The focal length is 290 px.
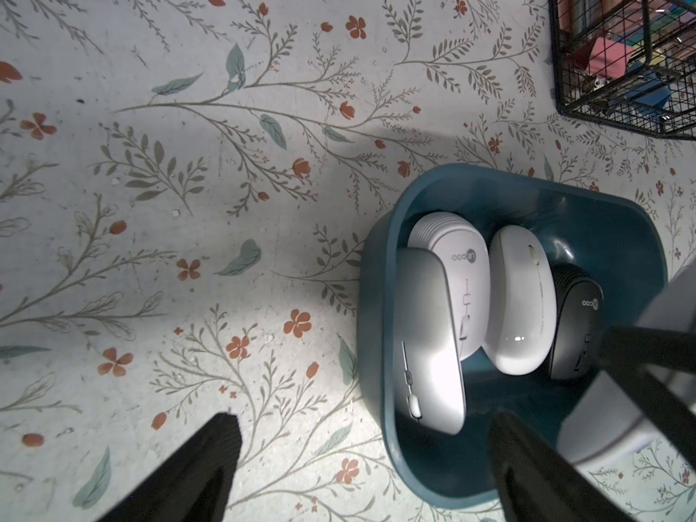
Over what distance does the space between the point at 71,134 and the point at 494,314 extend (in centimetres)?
27.3

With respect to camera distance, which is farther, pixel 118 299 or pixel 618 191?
pixel 618 191

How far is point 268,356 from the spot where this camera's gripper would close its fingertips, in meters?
0.098

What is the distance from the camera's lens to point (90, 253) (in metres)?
0.153

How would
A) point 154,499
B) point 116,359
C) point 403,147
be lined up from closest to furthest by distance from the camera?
1. point 154,499
2. point 116,359
3. point 403,147

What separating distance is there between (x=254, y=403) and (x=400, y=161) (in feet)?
0.594

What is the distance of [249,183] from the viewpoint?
18.1 cm

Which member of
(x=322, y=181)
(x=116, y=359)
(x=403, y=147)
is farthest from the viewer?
(x=403, y=147)

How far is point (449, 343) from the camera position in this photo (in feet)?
0.532

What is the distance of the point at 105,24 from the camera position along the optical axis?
0.161 m

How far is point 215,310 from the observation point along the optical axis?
0.558 ft

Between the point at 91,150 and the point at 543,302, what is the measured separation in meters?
0.293

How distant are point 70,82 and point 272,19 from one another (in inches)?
4.59

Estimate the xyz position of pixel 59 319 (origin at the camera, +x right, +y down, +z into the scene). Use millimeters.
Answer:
(-139, 26, 147)

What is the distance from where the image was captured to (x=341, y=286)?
196 mm

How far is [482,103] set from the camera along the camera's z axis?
0.248 meters

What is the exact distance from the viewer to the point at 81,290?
15.1cm

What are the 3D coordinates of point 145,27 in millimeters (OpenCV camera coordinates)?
(-112, -121, 167)

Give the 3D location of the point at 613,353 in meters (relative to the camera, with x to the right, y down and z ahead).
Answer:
(0.100, 0.032, 0.106)

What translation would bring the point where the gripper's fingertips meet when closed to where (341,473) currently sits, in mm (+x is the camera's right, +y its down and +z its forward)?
(-8, 77, 93)

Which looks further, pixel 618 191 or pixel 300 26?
pixel 618 191

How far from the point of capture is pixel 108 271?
0.508 feet

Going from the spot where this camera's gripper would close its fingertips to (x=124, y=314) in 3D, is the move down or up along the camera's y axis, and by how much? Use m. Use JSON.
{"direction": "up", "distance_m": 0.024}

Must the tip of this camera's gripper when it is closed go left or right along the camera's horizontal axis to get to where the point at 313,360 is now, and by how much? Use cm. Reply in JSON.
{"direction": "left", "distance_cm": 2.6}

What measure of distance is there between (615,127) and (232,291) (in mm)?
417

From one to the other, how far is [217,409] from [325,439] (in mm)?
68
